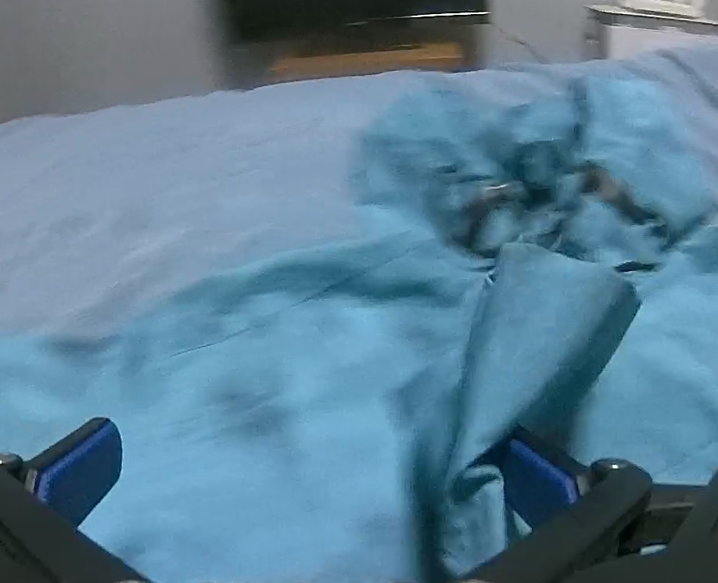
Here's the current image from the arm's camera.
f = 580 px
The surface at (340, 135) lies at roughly sixty-two centimetres from the camera.
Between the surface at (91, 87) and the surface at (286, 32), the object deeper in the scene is the surface at (91, 87).
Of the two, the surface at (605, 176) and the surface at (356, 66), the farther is the surface at (356, 66).
